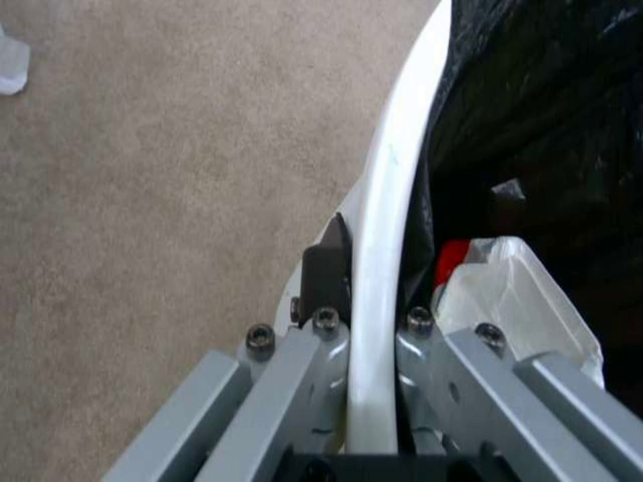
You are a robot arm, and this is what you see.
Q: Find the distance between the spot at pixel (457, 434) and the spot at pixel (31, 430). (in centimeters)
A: 38.3 centimeters
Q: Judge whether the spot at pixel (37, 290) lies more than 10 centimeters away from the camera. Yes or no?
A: yes
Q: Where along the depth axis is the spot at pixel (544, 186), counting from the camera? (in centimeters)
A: 18.8 centimeters
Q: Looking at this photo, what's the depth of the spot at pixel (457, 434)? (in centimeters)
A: 8.4 centimeters
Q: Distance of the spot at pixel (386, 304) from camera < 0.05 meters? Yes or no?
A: no
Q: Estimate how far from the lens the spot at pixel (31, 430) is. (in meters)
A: 0.301 meters
